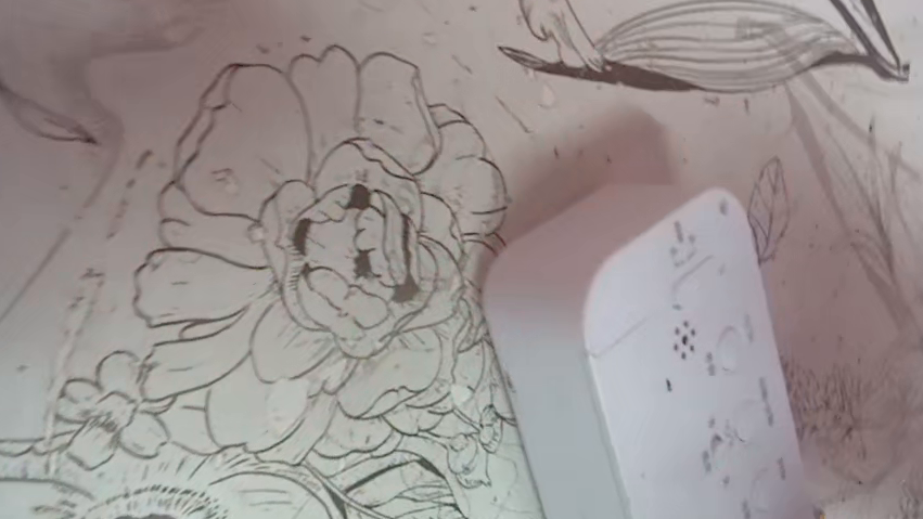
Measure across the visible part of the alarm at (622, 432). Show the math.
Real span: about 8.5 cm
Edge pixels: (526, 455), (789, 395)
Span in the image = sqrt((789 - 526)^2 + (455 - 395)^2) = 270 px
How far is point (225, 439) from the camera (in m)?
0.178
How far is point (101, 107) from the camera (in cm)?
16.4
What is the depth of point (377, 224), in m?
0.203
